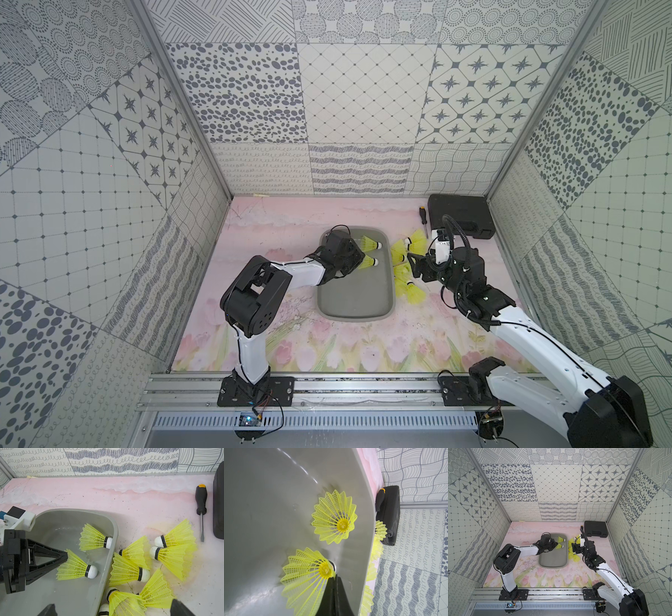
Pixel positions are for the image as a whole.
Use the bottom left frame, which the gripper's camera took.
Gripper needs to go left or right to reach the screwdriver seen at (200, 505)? I'd say right.
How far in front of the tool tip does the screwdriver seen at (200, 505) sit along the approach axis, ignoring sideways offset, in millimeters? Roughly 264 millimeters ahead of the tips.
